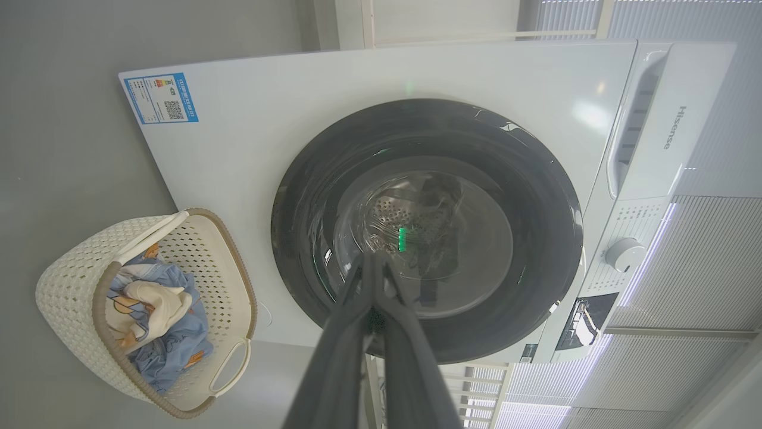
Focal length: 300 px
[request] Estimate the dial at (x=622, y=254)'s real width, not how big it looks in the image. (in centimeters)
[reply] Somewhere near 5.0 centimeters.
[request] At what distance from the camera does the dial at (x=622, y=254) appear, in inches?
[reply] The camera is 17.1 inches from the dial at (x=622, y=254).
